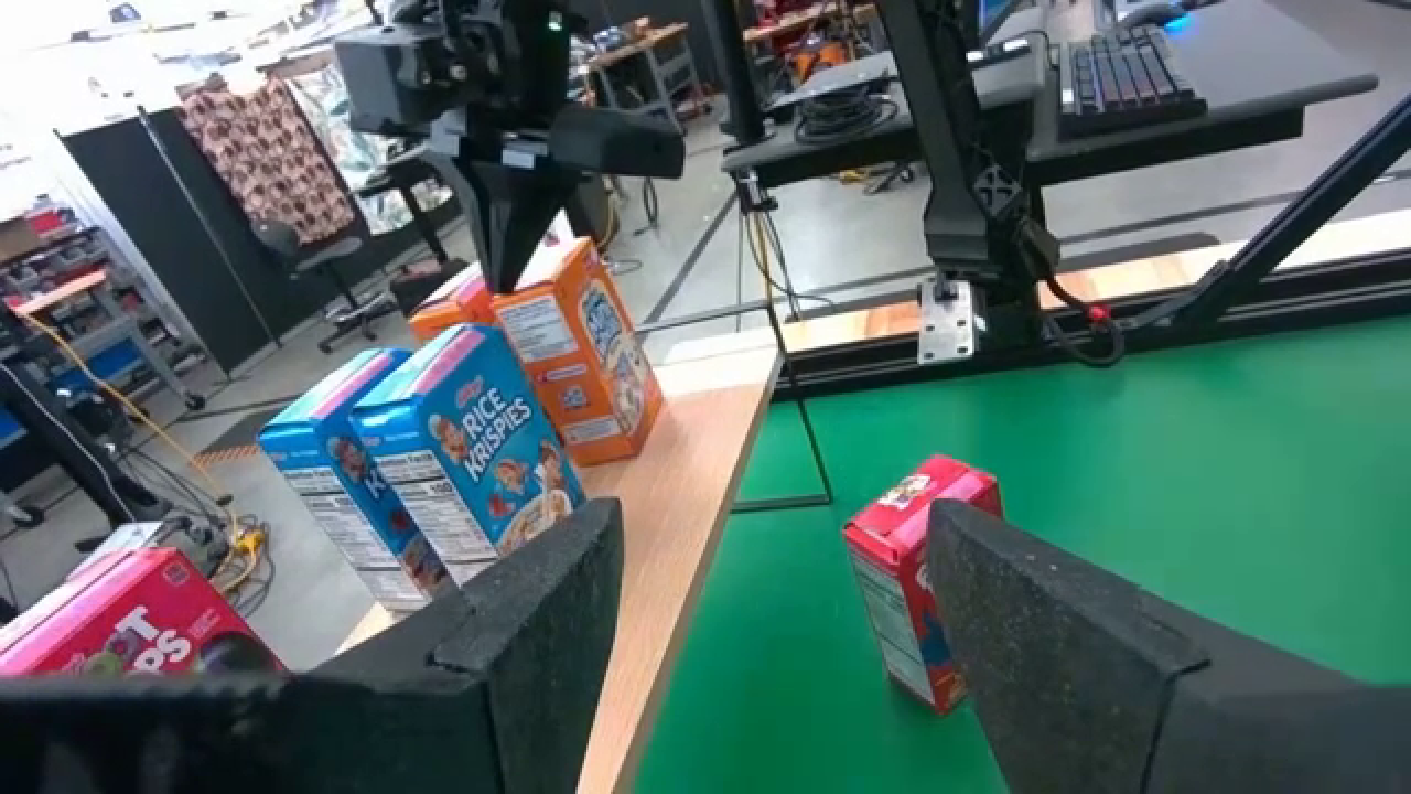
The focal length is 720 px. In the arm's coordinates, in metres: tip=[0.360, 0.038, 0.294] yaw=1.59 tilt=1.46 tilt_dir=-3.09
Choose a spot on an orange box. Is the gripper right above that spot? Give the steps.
Orange box: pixel (565, 323)
Going straight down, the gripper lands: below the picture
Error right in the picture: about -0.109 m
Error up in the picture: about 0.285 m
Picture right, in the arm's axes = (cos(yaw), sin(yaw)) = (cos(1.59), sin(1.59)) = (-0.019, 1.000)
Picture up, in the arm's axes = (-sin(yaw), cos(yaw)) = (-1.000, -0.019)
Move = error right * picture right + error up * picture up = -0.109 * (-0.019, 1.000) + 0.285 * (-1.000, -0.019) = (-0.283, -0.114) m
New position = tip + move = (0.360, 0.038) + (-0.283, -0.114) = (0.077, -0.076) m
Length of the move = sqrt((-0.283)^2 + (-0.114)^2) = 0.305 m
Lined up (within 0.02 m)? 0.305 >= 0.02, so no
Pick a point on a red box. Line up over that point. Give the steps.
Red box: pixel (885, 532)
Going straight down, the gripper lands: below the picture
Error right in the picture: about 0.026 m
Error up in the picture: about 0.192 m
Picture right, in the arm's axes = (cos(yaw), sin(yaw)) = (cos(1.59), sin(1.59)) = (-0.019, 1.000)
Picture up, in the arm's axes = (-sin(yaw), cos(yaw)) = (-1.000, -0.019)
Move = error right * picture right + error up * picture up = 0.026 * (-0.019, 1.000) + 0.192 * (-1.000, -0.019) = (-0.192, 0.022) m
New position = tip + move = (0.360, 0.038) + (-0.192, 0.022) = (0.168, 0.060) m
Length of the move = sqrt((-0.192)^2 + 0.022^2) = 0.193 m
Lined up already (within 0.02 m)? 0.193 >= 0.02, so no
